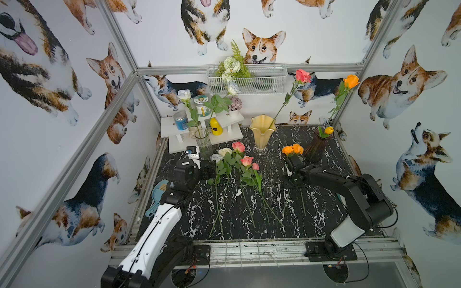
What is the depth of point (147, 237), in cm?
45.5
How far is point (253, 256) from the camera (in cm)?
75.3
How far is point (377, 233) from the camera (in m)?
0.81
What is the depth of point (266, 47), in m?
0.89
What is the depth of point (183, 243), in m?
0.65
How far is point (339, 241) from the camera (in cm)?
63.3
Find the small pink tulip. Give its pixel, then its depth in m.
(256, 167), 0.995 m
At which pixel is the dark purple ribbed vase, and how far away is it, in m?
(324, 133), 0.814 m
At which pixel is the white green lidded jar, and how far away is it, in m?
(202, 110), 0.935 m
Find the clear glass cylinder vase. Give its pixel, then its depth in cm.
(203, 141), 98.9 cm
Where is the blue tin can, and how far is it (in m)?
(181, 118), 0.954 m
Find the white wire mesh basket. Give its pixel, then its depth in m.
(264, 78), 0.863 m
